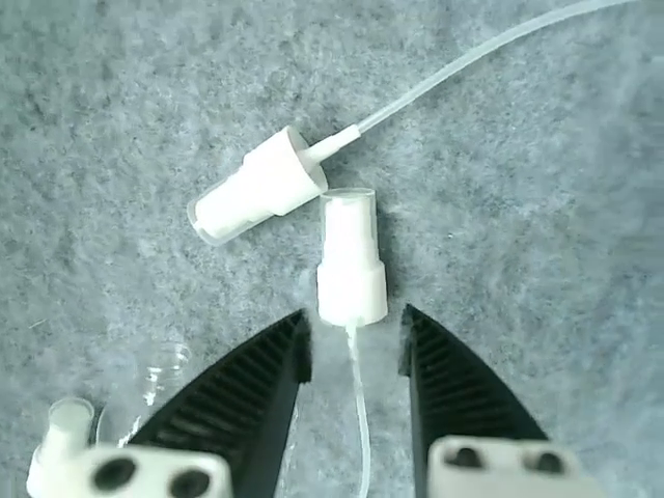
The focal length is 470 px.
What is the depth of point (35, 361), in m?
0.202
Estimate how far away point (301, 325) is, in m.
0.125
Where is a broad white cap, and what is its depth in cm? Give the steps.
Pixel: (351, 270)
Opposite edges: (346, 189), (353, 324)
Size in pixels = sqrt((353 - 346)^2 + (324 - 189)^2) = 135 px
Physical size: about 4.2 cm
Depth = focal length * physical size / size in pixels = 470 * 4.2 / 135 = 14.6 cm
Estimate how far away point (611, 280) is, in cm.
14.9
